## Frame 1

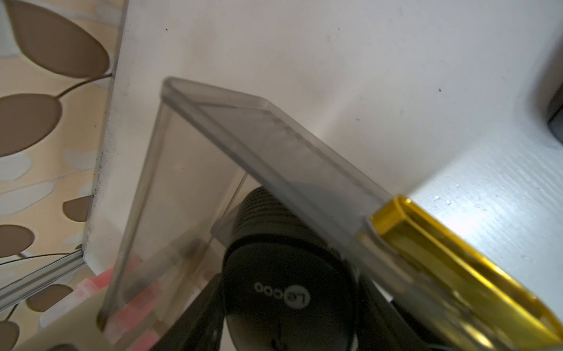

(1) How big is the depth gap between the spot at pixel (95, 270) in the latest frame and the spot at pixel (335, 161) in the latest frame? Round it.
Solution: 0.29m
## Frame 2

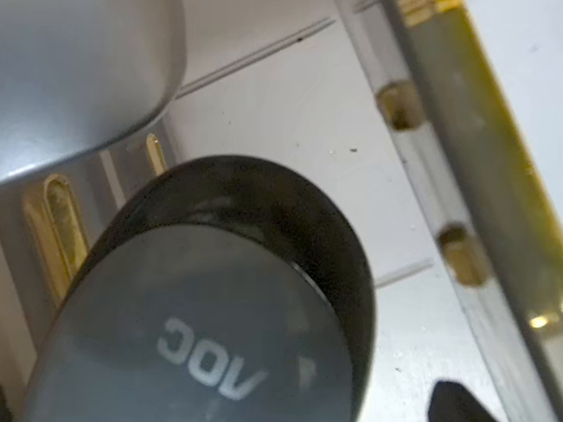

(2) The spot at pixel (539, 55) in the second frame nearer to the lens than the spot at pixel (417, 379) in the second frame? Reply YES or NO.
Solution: YES
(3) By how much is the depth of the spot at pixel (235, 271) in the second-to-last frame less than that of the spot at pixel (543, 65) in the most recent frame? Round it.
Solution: 0.18m
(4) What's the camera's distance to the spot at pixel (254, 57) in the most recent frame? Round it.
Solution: 0.28m
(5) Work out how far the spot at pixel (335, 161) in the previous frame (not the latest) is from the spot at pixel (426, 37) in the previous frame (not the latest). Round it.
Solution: 0.10m
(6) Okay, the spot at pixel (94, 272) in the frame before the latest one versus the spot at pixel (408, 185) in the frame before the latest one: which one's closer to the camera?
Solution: The spot at pixel (408, 185) in the frame before the latest one
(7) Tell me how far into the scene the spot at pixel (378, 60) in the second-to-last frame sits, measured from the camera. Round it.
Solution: 0.15m
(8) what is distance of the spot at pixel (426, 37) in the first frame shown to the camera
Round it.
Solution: 0.14m
